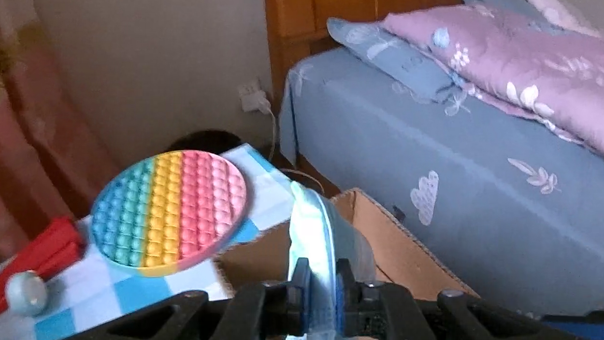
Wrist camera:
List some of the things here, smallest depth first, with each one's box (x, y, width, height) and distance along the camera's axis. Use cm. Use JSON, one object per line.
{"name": "cardboard box", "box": [214, 189, 261, 111], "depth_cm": 27.5}
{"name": "rainbow pop-it toy", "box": [91, 150, 156, 126], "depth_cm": 36.7}
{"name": "blue pillow", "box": [327, 18, 128, 85], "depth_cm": 90.9}
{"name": "white plug", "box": [241, 89, 30, 25], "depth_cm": 118.0}

